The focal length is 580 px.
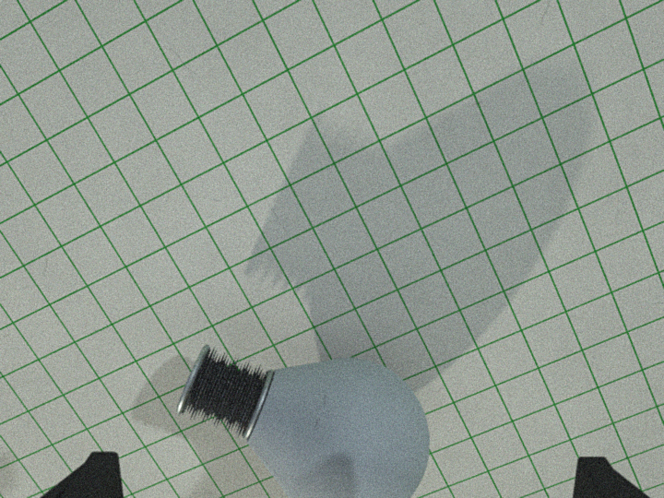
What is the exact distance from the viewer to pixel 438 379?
0.228 m

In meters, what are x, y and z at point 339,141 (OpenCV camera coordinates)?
(0.003, -0.037, 0.203)

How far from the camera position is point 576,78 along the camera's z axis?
19.4 cm

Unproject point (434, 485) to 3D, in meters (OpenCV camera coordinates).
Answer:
(0.043, 0.098, 0.242)

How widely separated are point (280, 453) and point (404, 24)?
144 mm

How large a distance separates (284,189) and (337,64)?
0.047 metres

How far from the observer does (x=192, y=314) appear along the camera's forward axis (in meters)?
0.224

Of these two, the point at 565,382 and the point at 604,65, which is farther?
the point at 565,382

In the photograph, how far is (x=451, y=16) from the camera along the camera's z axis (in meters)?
0.190

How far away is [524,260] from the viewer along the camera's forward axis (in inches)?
8.37

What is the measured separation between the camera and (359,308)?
22.1 centimetres

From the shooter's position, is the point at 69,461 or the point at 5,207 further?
the point at 69,461

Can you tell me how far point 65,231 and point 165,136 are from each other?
0.176 ft

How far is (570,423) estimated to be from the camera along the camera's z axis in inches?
9.09

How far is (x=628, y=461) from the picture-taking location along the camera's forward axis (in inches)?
9.24

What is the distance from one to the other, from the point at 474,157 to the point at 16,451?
22.0cm

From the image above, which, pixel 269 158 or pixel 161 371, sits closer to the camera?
pixel 269 158

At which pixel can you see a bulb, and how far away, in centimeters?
(319,423), 18.2 centimeters
